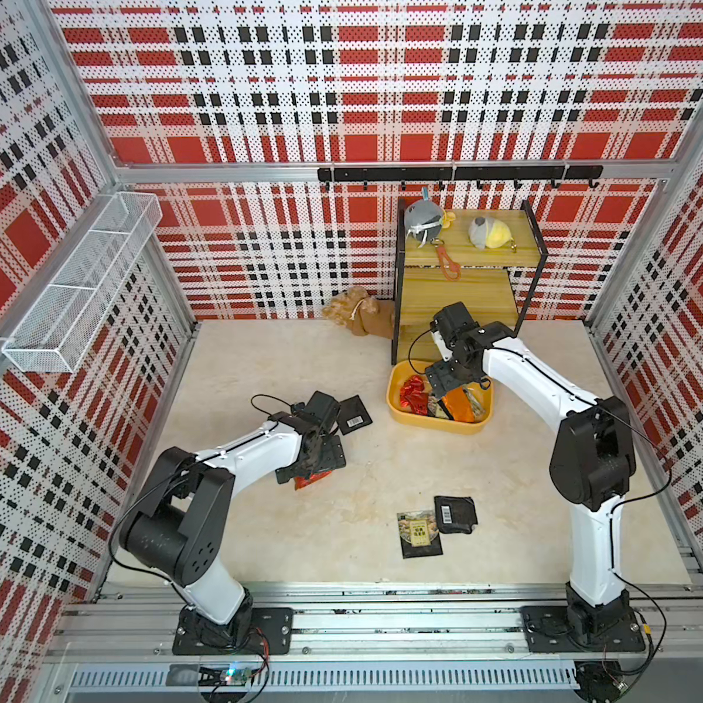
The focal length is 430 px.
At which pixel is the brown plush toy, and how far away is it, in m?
(354, 308), 1.153 m
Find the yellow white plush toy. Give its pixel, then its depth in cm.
(485, 233), 86.6 cm
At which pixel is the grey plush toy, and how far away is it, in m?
(423, 218), 0.870 m
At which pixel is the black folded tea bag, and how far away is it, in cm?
(454, 514), 88.2 cm
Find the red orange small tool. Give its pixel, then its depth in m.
(451, 270), 0.862 m
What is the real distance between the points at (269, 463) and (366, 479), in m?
0.384
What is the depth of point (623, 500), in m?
0.571
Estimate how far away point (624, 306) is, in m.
1.156
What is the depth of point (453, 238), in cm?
90.9
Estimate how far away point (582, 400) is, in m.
0.564
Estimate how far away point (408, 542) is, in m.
0.851
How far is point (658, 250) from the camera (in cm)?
101.4
